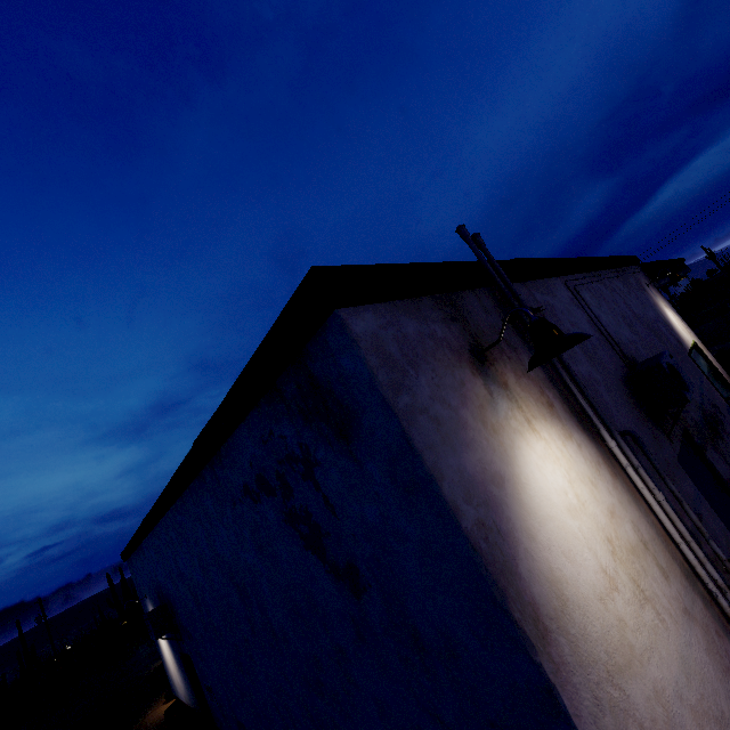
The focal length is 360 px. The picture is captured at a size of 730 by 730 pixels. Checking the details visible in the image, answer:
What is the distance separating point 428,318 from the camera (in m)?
2.75

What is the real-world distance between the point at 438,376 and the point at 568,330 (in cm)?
271

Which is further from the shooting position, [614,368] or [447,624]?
[614,368]

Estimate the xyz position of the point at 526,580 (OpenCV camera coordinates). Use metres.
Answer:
(0.88, 1.18, 2.00)

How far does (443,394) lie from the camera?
2400 millimetres

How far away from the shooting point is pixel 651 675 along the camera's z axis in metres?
2.18

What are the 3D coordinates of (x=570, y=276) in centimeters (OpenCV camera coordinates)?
(312, -134, 553)

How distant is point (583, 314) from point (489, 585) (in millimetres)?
4264

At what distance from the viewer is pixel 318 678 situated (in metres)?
3.53

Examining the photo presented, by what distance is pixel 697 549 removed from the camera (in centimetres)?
309

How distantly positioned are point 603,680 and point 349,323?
2.40 m

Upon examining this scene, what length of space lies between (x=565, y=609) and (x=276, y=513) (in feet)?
7.76

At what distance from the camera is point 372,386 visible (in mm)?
2148

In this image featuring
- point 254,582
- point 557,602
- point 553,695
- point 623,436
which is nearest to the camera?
point 553,695

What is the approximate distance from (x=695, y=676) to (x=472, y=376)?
242 centimetres

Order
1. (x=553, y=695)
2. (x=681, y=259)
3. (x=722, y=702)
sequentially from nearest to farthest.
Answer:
(x=553, y=695), (x=722, y=702), (x=681, y=259)

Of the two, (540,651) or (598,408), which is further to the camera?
(598,408)

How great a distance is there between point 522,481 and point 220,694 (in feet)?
24.5

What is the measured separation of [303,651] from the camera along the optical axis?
364cm

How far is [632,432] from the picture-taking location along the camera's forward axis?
3.58 meters

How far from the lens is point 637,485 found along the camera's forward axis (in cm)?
311

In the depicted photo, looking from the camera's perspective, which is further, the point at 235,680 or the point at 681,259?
the point at 681,259

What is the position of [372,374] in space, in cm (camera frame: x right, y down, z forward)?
(4, 6, 213)
